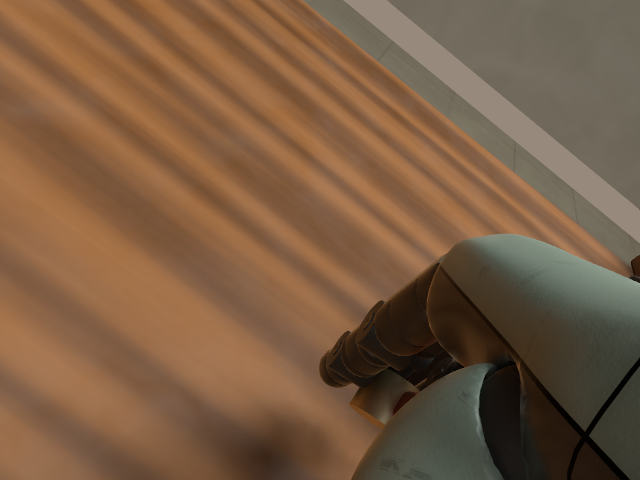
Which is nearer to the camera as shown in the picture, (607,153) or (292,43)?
(292,43)

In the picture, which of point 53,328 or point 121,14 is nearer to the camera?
point 53,328

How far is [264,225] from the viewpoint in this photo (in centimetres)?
31.4

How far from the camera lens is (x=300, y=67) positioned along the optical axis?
0.467 meters

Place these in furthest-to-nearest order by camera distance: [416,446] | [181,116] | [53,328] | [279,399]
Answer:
[181,116], [279,399], [53,328], [416,446]

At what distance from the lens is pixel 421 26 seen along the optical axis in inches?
148.11

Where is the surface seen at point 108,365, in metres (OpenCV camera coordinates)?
(-0.077, 0.046, 0.212)

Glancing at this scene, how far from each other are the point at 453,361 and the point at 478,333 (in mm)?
108

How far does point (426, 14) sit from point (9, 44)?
377.3 centimetres

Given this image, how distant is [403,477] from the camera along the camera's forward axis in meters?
0.087

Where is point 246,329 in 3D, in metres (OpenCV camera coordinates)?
(-0.033, 0.040, 0.260)

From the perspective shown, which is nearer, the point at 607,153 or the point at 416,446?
the point at 416,446

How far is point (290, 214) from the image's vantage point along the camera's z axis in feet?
1.094

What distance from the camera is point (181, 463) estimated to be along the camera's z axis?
204mm

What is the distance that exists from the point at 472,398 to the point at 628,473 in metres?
0.029

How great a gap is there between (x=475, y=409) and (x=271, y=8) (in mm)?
487

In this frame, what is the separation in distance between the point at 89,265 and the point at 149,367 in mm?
50

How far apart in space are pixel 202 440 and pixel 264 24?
0.367m

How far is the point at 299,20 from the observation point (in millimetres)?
530

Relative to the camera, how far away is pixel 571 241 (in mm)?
561

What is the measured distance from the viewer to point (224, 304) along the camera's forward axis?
0.860ft

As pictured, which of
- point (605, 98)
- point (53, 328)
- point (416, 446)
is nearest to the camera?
point (416, 446)

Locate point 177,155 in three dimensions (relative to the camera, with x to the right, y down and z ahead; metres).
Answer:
(-0.076, -0.045, 0.310)
